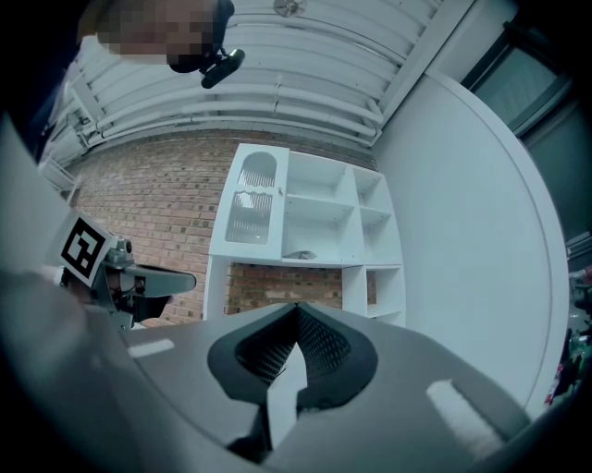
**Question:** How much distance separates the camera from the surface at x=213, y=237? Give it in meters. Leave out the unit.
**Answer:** 0.522

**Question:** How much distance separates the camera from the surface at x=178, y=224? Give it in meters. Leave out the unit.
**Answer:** 0.786

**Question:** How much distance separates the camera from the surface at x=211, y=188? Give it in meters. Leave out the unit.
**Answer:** 0.908

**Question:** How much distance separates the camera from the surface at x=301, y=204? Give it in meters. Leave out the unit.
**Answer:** 0.736

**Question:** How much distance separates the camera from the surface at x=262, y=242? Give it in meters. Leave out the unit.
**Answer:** 0.567

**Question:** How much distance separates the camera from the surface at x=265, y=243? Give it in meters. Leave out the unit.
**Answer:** 0.568

